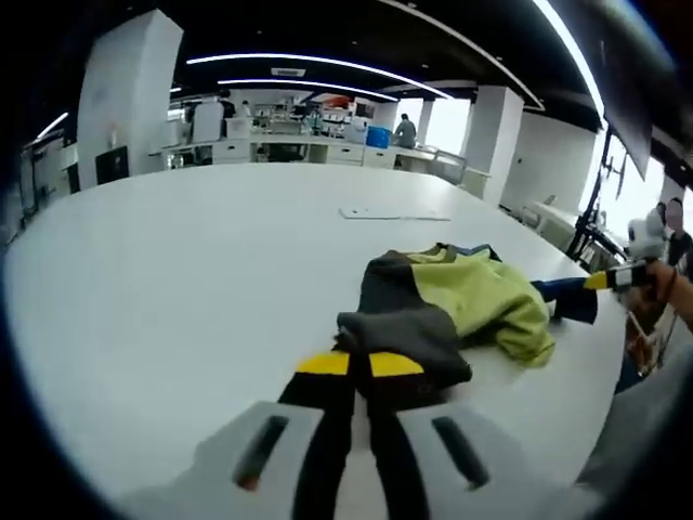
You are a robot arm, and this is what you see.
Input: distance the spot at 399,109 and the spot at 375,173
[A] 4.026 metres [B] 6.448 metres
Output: [B] 6.448 metres
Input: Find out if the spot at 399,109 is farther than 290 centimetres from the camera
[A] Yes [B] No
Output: [A] Yes
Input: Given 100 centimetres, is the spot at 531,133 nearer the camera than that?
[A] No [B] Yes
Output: [A] No
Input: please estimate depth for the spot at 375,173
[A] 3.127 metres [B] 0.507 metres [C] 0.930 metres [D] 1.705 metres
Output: [C] 0.930 metres
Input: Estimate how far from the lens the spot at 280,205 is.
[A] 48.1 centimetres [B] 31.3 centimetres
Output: [A] 48.1 centimetres
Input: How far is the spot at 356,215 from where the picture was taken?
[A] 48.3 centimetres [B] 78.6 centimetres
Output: [A] 48.3 centimetres
